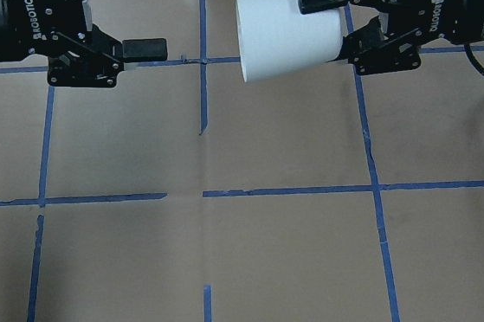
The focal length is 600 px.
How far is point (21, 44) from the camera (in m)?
0.46
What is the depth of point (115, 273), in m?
0.84
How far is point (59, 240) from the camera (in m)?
0.87
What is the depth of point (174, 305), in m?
0.82
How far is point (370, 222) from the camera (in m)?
0.85
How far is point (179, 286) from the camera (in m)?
0.83
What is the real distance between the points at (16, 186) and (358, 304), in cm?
52.0
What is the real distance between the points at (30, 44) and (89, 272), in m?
0.42
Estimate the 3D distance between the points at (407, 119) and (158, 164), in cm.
38.2
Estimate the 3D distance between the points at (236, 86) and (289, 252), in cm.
28.2
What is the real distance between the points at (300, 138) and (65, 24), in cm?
51.2
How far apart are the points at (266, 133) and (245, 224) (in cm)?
15.2
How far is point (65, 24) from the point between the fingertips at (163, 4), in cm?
7.8
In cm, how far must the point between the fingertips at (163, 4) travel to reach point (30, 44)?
11.1
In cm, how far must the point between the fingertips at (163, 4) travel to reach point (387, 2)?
17.8
